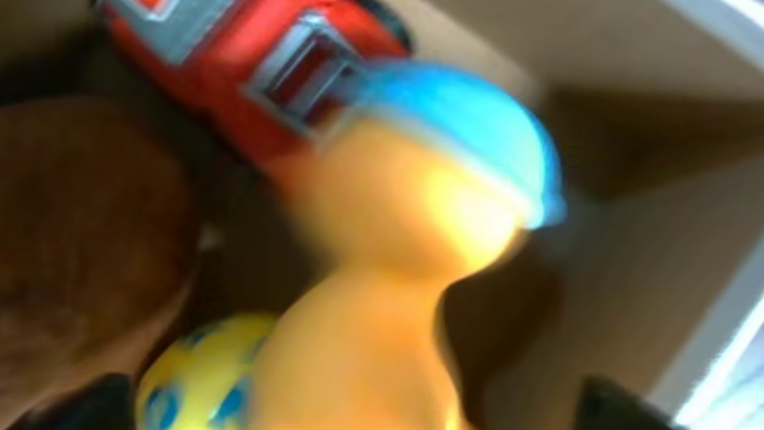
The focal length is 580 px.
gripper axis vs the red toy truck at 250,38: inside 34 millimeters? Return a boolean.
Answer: false
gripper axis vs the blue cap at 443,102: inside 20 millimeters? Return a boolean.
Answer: false
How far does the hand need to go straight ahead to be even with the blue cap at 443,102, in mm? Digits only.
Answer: 46
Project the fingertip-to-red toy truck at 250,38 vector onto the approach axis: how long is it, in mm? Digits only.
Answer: 83
